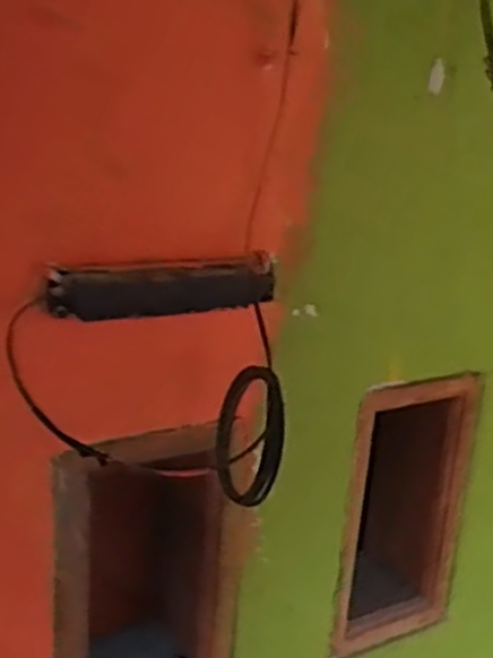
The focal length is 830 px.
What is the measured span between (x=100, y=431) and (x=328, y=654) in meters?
0.34

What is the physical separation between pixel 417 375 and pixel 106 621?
39.6 cm

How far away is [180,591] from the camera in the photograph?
2.231 ft

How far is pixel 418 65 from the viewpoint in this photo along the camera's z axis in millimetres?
599

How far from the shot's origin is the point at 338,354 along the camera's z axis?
25.18 inches

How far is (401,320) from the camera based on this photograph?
0.65 m

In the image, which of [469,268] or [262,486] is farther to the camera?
[469,268]

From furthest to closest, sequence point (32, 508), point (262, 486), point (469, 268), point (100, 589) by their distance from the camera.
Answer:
point (100, 589) > point (469, 268) > point (32, 508) > point (262, 486)

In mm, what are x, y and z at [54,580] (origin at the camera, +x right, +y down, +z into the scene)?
(-132, 173, 575)

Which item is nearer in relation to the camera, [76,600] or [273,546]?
[76,600]

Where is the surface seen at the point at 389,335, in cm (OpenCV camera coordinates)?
(11.4, 0.5, 65.4)

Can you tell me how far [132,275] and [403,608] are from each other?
1.486 feet

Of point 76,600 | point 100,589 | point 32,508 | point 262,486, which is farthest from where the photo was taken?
point 100,589

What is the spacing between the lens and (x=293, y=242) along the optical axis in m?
0.58

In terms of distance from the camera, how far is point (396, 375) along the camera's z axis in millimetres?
676

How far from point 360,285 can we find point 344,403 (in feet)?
0.32

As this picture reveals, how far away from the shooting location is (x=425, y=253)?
63.5 centimetres

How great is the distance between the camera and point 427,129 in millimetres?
612

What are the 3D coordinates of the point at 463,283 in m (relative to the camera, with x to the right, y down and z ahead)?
(0.175, -0.037, 0.663)

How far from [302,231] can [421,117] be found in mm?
128

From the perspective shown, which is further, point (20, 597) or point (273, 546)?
point (273, 546)

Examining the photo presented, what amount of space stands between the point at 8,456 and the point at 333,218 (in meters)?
0.27

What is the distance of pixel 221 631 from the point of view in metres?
0.66
